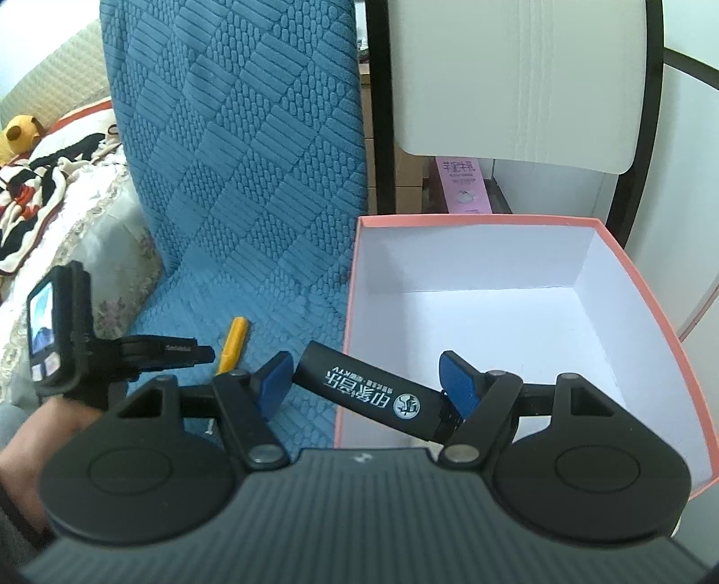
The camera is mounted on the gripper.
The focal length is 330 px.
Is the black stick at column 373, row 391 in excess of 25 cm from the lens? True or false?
false
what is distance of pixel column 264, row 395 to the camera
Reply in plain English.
Pixel column 264, row 395 sits 9 cm from the camera.
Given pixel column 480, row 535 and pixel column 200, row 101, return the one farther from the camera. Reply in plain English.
Between pixel column 480, row 535 and pixel column 200, row 101, the more distant from the lens is pixel column 200, row 101.
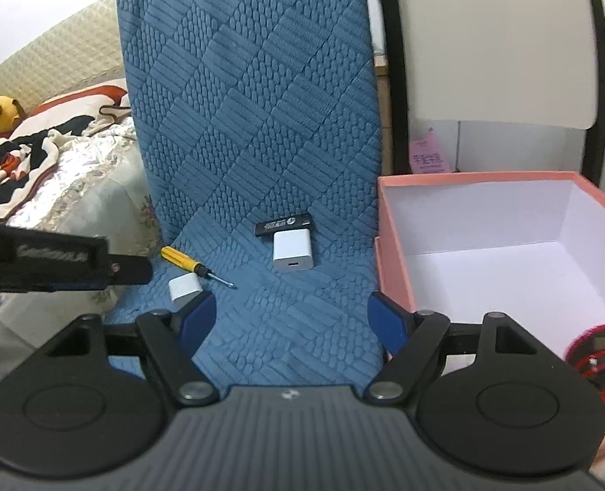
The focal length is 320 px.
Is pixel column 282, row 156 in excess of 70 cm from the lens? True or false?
false
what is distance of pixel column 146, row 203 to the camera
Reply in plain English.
Pixel column 146, row 203 sits 47 cm from the camera.
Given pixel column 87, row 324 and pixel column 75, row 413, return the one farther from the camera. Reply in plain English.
Between pixel column 87, row 324 and pixel column 75, row 413, the more distant from the lens is pixel column 87, row 324.
